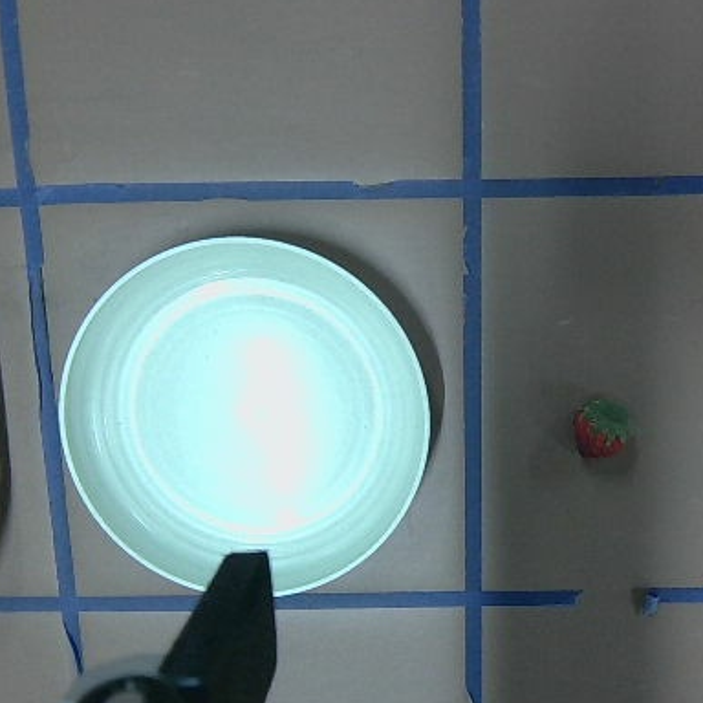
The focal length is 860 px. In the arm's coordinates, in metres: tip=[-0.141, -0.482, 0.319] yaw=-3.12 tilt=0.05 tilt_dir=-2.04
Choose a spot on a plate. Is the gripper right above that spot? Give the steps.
Plate: at (246, 396)
Spot straight below the gripper: (487, 343)
Offset right in the image ≈ -0.134 m
Offset up in the image ≈ -0.025 m
Image right, in the arm's axes = (cos(yaw), sin(yaw)) = (cos(-3.12), sin(-3.12)) = (-1.000, -0.022)
Image up, in the arm's axes = (-sin(yaw), cos(yaw)) = (0.022, -1.000)
Move = offset right × image right + offset up × image up = -0.134 × (-1.000, -0.022) + (-0.025) × (0.022, -1.000) = (0.133, 0.028) m
Goal = tip + move = (-0.141, -0.482) + (0.133, 0.028) = (-0.008, -0.454) m
Distance to move = √(0.133² + 0.028²) = 0.136 m
Lined up (within 0.02 m)? 0.136 ≥ 0.02, so no
